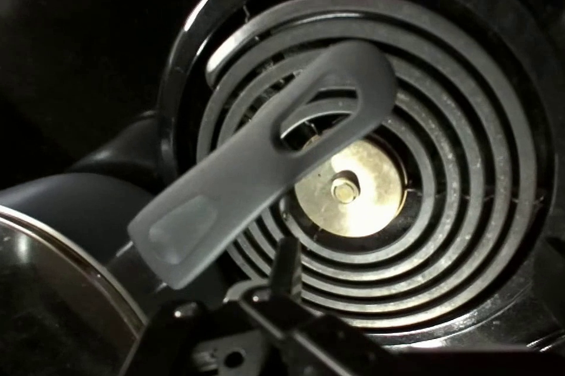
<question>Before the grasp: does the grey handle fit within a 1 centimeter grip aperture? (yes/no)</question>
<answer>No</answer>
